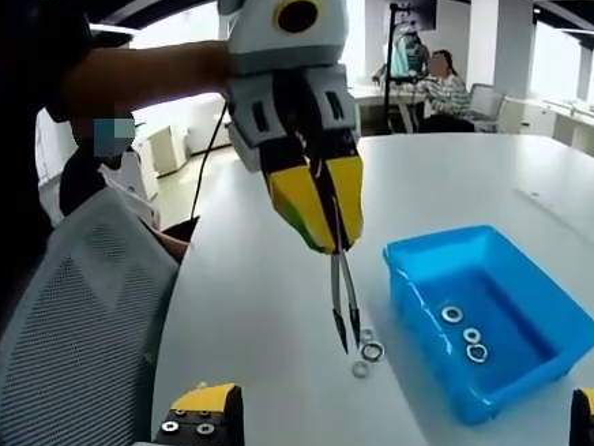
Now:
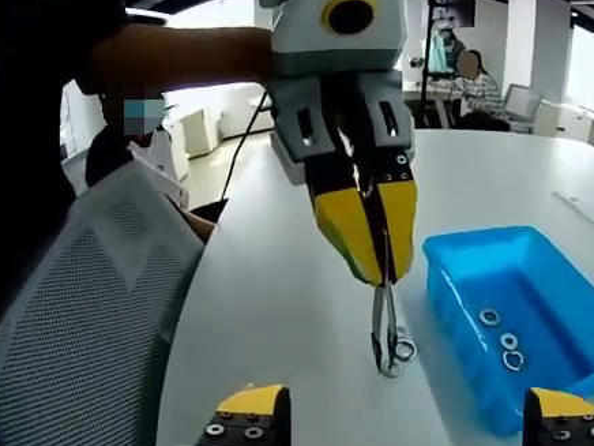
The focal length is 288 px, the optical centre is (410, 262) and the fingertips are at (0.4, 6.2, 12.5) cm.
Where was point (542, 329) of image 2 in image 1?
[505, 322]
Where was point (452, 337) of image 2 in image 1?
[417, 336]
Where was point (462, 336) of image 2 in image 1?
[426, 334]
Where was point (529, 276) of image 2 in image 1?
[490, 273]
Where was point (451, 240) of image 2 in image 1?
[412, 244]
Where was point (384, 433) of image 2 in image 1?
[356, 429]
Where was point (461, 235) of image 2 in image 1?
[421, 238]
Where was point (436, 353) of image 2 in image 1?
[403, 352]
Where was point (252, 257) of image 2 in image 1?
[223, 275]
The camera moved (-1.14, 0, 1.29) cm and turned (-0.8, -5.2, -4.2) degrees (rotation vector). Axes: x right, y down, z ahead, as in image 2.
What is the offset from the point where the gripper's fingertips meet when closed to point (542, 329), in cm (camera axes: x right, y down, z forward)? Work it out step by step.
Same point in image 1: (505, 322)
Lens distortion: too large to triangulate
Depth by eye ~ 23.3 cm
Right of the camera ~ 11.8 cm
Down from the camera ~ 6.0 cm
Offset = (right, down, depth) - fingertips = (11.8, 6.0, 23.3) - (0.4, 6.2, 12.5) = (11.4, -0.2, 10.8) cm
Would the fingertips close on that exact spot? no
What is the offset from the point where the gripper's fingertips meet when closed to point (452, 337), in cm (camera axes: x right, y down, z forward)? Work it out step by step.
Same point in image 1: (417, 336)
Lens distortion: too large to triangulate
Depth by eye ~ 21.6 cm
Right of the camera ~ 3.3 cm
Down from the camera ~ 5.8 cm
Offset = (right, down, depth) - fingertips = (3.3, 5.8, 21.6) - (0.4, 6.2, 12.5) = (2.9, -0.4, 9.1) cm
Would the fingertips close on that exact spot? no
